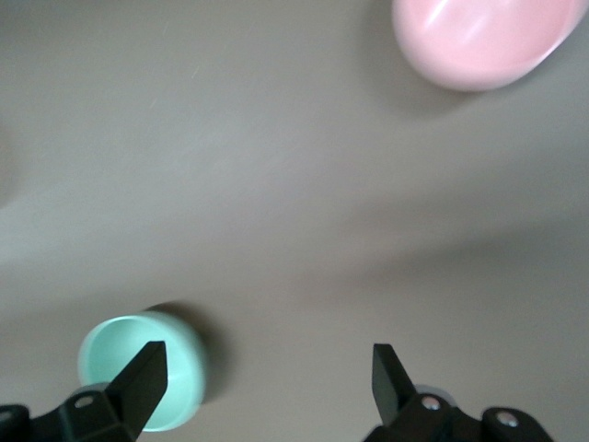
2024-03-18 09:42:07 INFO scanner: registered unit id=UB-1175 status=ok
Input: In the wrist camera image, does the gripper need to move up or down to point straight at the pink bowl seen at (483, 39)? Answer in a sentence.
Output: In the camera picture, the vertical way to aim at the pink bowl seen at (483, 39) is up.
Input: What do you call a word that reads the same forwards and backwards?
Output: A palindrome
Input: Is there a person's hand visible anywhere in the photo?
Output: No, there is no hand in view.
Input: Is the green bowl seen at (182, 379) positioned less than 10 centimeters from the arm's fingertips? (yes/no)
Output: no
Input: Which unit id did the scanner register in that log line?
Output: UB-1175
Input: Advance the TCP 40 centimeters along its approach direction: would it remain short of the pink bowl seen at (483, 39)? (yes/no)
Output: no
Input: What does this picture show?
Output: It shows a robot gripper's two black fingers above a plain grey surface, with a mint-green cup or bowl and part of a pink rounded dish in view.
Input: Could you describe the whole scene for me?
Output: A smooth grey surface fills most of the view, with soft shadows across it. A mint-green round container sits at the lower left, partly behind a black gripper finger, and a glossy pink dish is cut off at the top right. A second black finger comes in from the bottom right.
